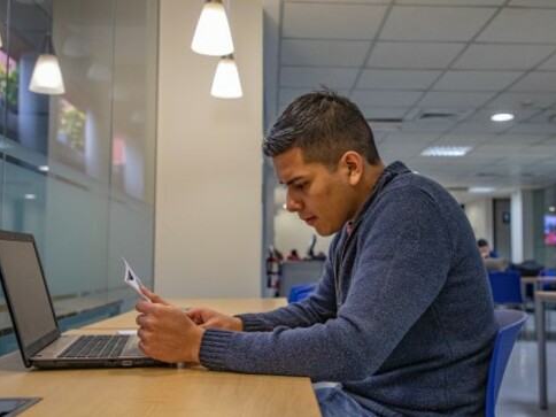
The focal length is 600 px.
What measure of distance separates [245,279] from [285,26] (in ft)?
5.83

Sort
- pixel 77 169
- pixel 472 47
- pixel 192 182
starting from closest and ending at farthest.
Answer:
pixel 77 169 < pixel 192 182 < pixel 472 47

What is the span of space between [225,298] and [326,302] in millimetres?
2073

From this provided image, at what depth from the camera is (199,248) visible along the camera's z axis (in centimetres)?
364

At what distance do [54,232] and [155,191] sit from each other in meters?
1.55

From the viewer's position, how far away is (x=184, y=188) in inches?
144

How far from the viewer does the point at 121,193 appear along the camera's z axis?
10.4ft

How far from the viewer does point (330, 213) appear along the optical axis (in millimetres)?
1274

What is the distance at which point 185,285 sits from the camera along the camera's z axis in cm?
364

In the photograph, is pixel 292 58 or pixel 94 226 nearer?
pixel 94 226

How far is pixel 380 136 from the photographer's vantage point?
7.84 meters

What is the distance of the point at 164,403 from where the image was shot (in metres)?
0.87

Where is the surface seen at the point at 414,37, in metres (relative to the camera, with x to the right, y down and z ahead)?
(0.97, -1.22, 4.23)

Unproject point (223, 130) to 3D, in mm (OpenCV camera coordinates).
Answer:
(-330, -475, 3660)

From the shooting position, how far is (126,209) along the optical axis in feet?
10.6

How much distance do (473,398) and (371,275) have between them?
359 millimetres

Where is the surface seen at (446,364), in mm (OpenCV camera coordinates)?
(324, 301, 1136)

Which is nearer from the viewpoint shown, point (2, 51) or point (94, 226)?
point (2, 51)

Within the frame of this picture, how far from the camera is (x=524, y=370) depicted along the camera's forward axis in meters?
5.08

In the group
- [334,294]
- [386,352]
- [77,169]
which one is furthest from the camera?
[77,169]

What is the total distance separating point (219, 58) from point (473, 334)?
2.79 metres

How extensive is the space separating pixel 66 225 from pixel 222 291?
4.98 ft
